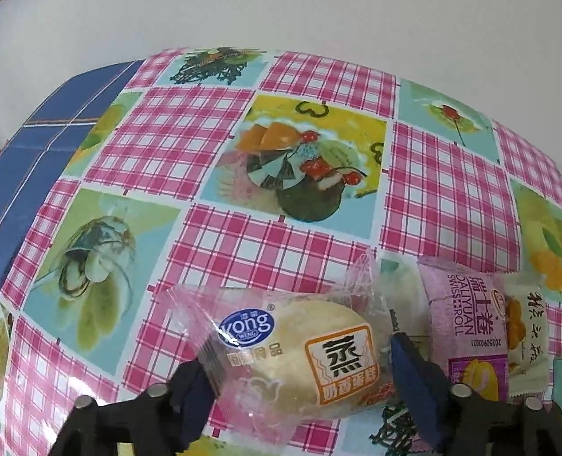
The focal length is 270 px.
real distance the point at x=523, y=387 to the wrapped steamed cake at x=308, y=369 ... 158 millimetres
larger camera distance the wrapped steamed cake at x=308, y=369 or the point at x=308, y=233 ... the point at x=308, y=233
the point at x=178, y=329 camera depth ... 138 millimetres
the tablecloth at x=237, y=147 camera depth ... 199 millimetres
the point at x=356, y=454 or the point at x=298, y=258 in front ... the point at x=356, y=454
distance camera to the point at x=523, y=387 ... 100 millimetres
